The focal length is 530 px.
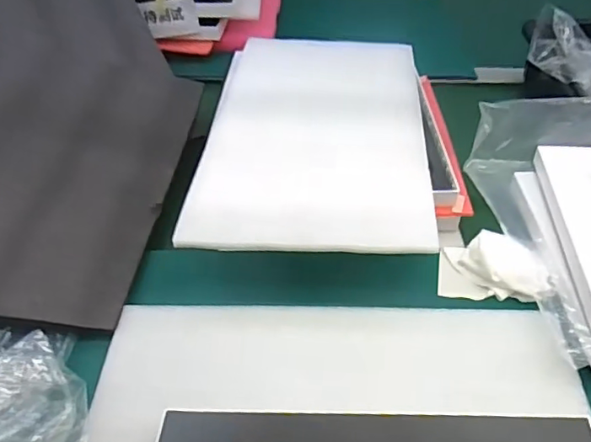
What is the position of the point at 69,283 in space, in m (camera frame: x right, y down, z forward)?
(-0.196, 0.057, 0.485)

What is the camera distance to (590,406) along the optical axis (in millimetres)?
376

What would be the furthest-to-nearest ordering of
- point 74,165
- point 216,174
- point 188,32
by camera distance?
point 188,32 > point 74,165 > point 216,174

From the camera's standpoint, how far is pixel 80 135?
626 millimetres

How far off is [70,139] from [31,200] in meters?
0.096

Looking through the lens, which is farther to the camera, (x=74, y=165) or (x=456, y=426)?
(x=74, y=165)

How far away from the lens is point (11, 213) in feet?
1.770

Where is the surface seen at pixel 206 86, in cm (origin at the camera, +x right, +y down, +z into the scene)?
(-11.2, -17.2, 73.4)

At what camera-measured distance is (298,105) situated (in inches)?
24.06

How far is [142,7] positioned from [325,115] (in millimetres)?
393

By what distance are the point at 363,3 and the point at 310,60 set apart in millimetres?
801

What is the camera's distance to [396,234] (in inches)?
18.32

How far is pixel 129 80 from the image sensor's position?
702mm

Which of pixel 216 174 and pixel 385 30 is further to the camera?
pixel 385 30

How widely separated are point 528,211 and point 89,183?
452 millimetres

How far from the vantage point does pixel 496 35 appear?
1.352 m

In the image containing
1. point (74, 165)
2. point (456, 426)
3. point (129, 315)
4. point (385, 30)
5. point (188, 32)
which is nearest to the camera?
point (456, 426)

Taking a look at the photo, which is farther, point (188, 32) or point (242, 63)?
point (188, 32)

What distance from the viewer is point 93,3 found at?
2.543 ft

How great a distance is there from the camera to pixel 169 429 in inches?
14.29

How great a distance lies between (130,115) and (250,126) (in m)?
0.167

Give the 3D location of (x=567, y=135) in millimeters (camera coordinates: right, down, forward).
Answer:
(290, -89, 556)

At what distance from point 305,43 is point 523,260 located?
0.430 m
